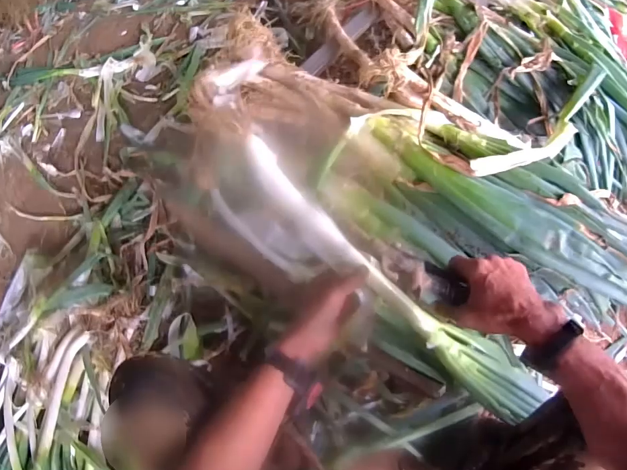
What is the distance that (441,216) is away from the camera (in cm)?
58.9

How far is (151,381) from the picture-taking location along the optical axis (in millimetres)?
411

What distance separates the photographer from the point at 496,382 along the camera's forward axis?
0.539 m

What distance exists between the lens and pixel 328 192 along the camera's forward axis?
2.095 feet

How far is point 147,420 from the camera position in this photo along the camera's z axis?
39.5 centimetres

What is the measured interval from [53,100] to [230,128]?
109.5 centimetres

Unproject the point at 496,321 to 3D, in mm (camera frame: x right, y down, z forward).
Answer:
(196, 96, 408)

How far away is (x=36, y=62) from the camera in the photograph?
1.254 meters

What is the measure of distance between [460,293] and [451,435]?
0.468 metres

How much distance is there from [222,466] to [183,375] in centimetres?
11.0

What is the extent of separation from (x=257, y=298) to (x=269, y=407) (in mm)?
491

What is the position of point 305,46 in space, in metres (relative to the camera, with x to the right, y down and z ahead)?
(-0.034, -0.604, 1.229)

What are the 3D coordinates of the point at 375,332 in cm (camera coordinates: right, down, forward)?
(8.6, 13.8, 56.5)

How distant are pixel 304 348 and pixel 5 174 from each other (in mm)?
1228

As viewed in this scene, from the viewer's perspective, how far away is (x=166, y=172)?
1075mm

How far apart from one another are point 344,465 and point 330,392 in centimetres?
16.9

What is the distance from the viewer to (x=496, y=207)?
53.8 centimetres

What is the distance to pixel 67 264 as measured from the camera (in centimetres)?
95.1
